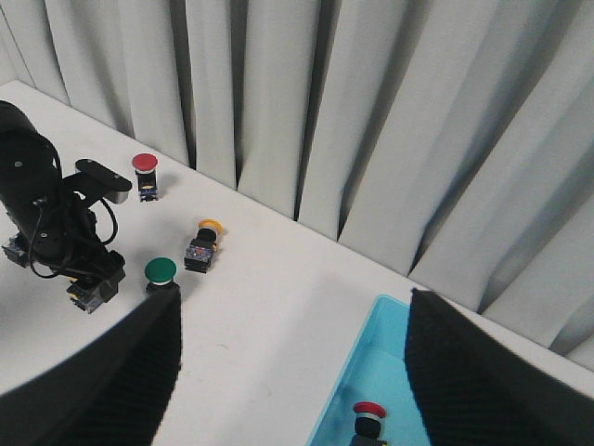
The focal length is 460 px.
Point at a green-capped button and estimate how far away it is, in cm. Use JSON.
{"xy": [160, 269], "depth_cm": 58.6}
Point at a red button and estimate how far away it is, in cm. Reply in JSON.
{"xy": [145, 162], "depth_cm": 72.2}
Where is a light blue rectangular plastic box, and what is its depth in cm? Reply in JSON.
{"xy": [374, 376], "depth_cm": 59.6}
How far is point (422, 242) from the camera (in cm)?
69.5
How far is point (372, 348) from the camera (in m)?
0.624
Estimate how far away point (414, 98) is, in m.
0.518
